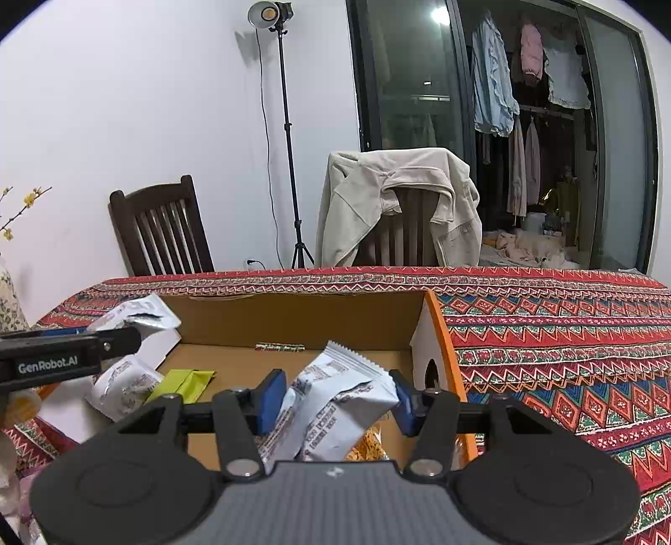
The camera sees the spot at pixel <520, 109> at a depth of 2094 mm.
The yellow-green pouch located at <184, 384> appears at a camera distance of 260 mm.
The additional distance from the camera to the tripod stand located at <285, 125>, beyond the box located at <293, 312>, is 1137 mm.
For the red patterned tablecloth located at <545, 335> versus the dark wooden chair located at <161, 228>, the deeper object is the dark wooden chair.
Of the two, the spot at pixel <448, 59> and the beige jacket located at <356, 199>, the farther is the spot at pixel <448, 59>.
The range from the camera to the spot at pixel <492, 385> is 255 mm.
